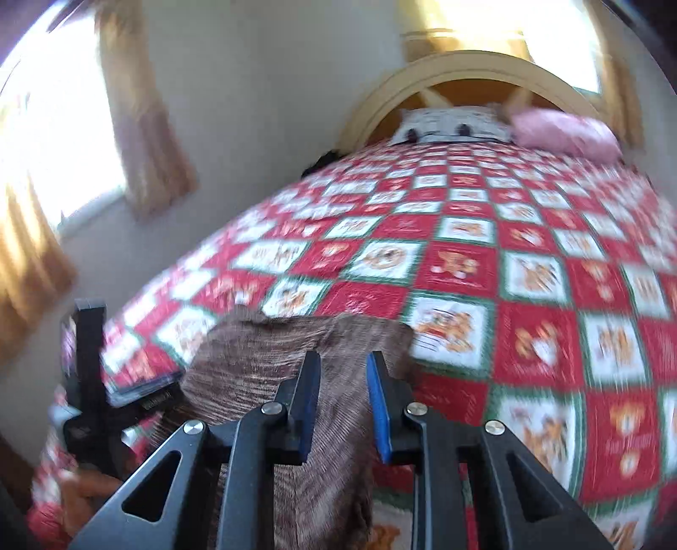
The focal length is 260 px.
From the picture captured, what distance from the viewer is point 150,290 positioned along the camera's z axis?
18.55 inches

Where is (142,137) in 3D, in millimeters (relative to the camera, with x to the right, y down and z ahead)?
(-950, -732, 804)

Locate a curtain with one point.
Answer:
(143, 126)

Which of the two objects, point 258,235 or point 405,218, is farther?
point 258,235

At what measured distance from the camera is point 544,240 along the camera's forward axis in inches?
10.73

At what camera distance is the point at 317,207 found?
22.81 inches

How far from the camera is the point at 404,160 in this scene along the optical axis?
831mm

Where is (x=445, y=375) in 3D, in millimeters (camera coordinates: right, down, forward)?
(78, 64, 176)

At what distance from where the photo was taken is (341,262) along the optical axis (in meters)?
0.342

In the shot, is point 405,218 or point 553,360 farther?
point 405,218

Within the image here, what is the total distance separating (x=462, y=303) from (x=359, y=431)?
0.162 m

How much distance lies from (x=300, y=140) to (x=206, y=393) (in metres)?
1.900

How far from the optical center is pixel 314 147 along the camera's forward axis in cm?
165.0

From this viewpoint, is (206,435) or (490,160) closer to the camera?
(206,435)

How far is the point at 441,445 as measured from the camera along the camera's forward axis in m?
0.058

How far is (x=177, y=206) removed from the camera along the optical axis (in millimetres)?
1132

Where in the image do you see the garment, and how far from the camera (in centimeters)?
(262, 363), 19.9 centimeters

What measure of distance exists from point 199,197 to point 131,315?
1.075 metres

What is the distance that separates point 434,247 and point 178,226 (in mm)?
1332
